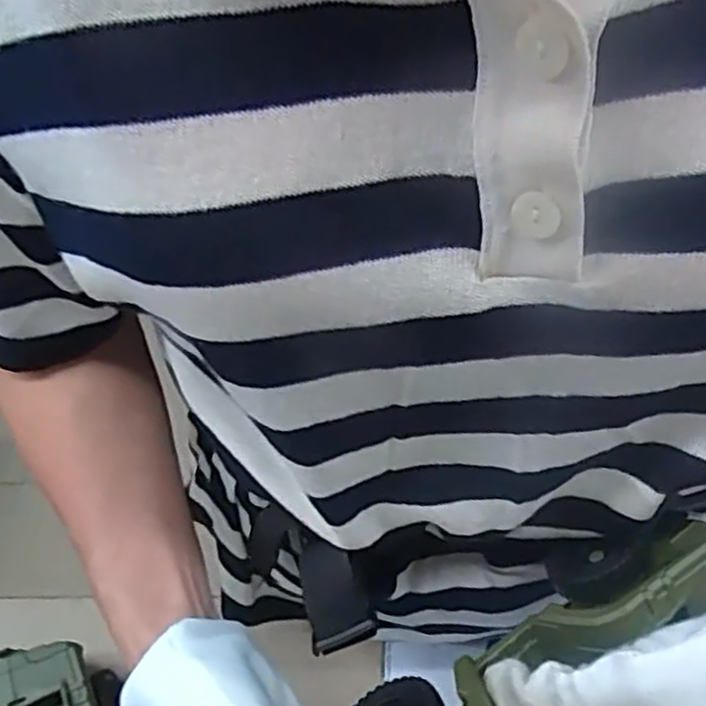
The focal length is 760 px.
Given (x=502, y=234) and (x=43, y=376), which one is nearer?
(x=502, y=234)

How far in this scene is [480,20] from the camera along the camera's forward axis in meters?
0.180

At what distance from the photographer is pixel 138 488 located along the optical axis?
37.4 centimetres

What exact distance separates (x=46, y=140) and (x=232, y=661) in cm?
20.8

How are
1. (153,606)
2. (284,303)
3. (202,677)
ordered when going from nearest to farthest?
(284,303)
(202,677)
(153,606)

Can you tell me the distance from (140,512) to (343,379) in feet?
0.554

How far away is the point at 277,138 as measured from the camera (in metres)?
0.203

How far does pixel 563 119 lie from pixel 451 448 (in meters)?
0.133

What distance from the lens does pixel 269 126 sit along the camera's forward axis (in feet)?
0.665

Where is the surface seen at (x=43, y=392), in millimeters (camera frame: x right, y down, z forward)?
(-140, 22, 376)

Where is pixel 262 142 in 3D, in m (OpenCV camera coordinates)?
(-0.021, -0.051, 0.204)

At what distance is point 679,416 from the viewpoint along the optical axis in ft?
0.838

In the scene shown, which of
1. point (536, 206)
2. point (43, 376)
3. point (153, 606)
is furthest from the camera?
point (43, 376)

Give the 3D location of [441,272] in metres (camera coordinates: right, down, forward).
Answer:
(0.026, -0.021, 0.215)

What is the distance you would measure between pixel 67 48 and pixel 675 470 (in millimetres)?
230

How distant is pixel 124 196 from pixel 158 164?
1.6 cm

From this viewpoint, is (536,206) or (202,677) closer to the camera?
(536,206)

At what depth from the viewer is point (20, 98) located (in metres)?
0.229

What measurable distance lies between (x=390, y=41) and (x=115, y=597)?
0.257 m

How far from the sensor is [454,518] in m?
0.303

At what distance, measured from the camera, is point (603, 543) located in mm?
311

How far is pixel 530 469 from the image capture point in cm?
27.3
